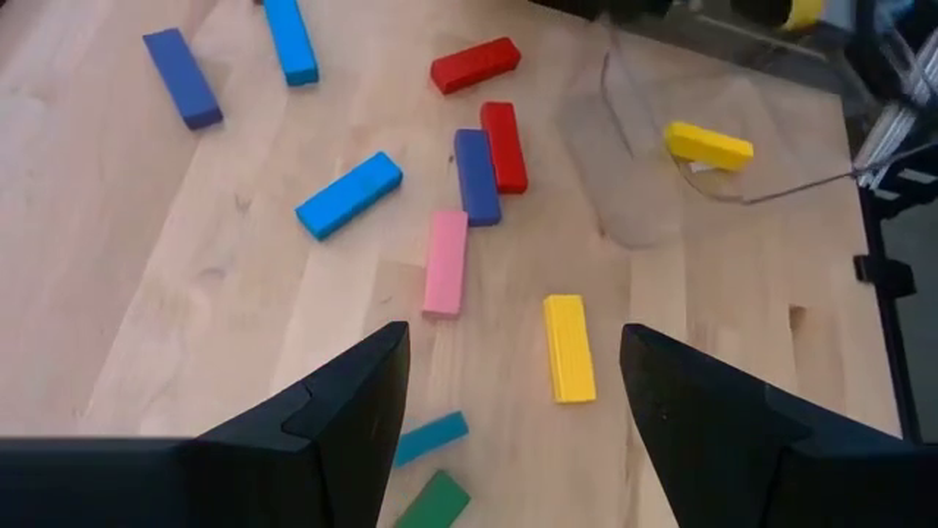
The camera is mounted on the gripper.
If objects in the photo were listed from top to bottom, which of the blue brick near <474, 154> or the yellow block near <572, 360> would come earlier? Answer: the blue brick
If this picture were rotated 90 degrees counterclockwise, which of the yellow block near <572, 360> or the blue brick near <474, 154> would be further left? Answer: the blue brick
